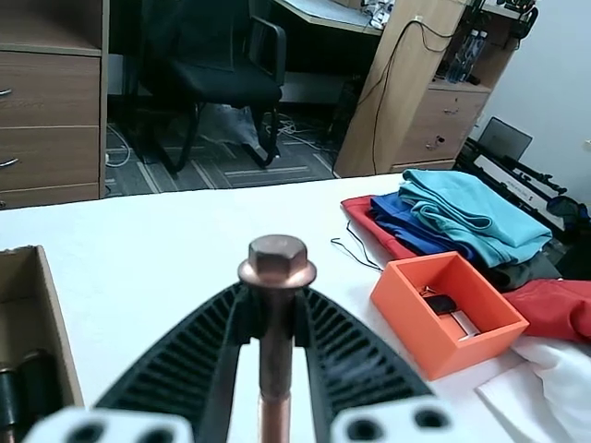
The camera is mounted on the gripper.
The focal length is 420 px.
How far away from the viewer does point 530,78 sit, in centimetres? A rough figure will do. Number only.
246
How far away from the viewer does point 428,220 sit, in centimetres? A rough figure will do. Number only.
50
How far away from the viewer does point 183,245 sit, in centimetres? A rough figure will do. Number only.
43
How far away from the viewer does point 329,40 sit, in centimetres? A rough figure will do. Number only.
251
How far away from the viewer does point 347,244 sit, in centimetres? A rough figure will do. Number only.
51
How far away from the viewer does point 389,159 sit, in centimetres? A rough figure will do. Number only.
208
